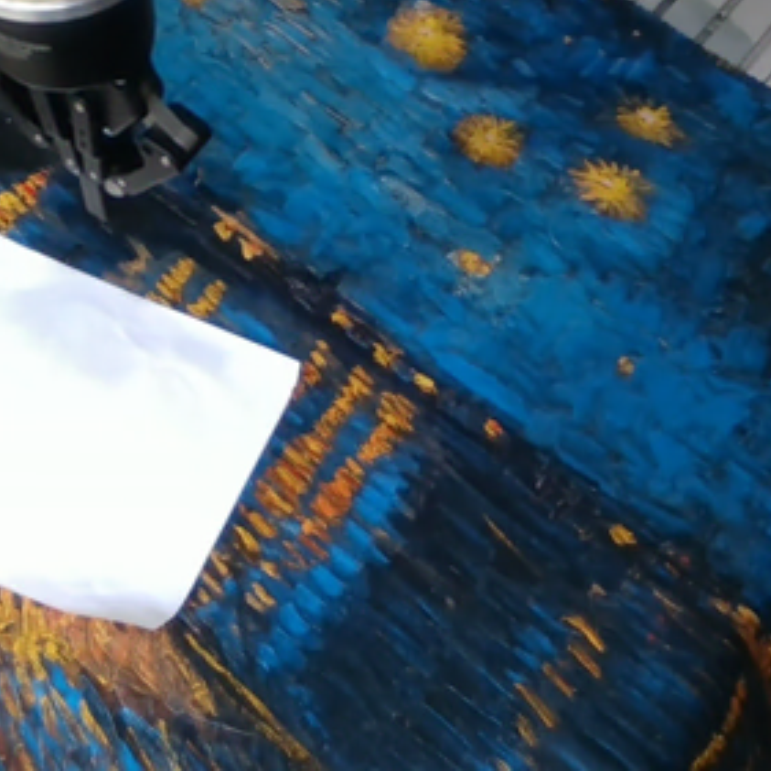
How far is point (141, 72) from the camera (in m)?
0.540
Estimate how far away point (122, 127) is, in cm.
56.4
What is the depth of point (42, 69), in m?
0.515
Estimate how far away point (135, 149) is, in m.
0.604
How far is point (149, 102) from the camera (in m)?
0.553
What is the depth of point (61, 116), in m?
0.582
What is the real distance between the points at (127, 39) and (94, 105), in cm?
4.7
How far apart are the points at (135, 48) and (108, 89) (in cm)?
2.6
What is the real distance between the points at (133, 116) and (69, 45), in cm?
5.5
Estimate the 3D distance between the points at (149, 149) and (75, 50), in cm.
6.8
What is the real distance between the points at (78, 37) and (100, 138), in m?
0.082
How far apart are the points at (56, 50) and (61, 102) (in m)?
0.073
